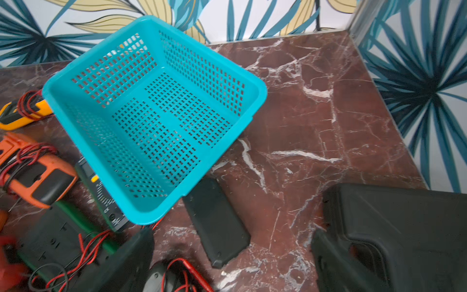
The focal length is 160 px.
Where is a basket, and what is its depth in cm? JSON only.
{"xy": [153, 104], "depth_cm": 40.1}
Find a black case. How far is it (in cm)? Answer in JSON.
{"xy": [222, 232], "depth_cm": 23.8}
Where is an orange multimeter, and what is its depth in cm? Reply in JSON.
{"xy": [41, 178], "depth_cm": 30.2}
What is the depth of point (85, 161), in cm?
32.8
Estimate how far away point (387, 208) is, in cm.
21.7
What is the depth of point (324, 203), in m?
0.28
